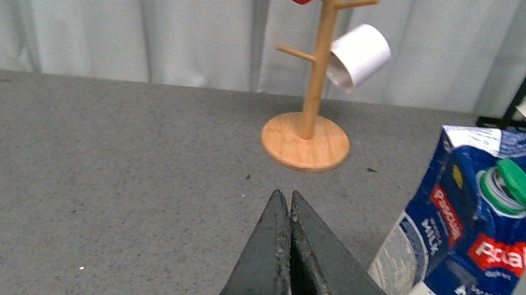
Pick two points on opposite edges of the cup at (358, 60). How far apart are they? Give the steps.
Physical size ~ 6.1 cm
Edges: (340, 38), (370, 75)
Size in the image = sqrt((370 - 340)**2 + (75 - 38)**2) = 48 px
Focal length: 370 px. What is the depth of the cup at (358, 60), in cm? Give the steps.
Depth = focal length * physical size / size in the image = 370 * 6.1 / 48 = 47.0 cm
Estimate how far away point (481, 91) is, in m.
0.657
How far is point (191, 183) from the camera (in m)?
0.476
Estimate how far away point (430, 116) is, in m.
0.650
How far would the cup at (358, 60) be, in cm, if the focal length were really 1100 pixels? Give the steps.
Depth = focal length * physical size / size in the image = 1100 * 6.1 / 48 = 139.8 cm
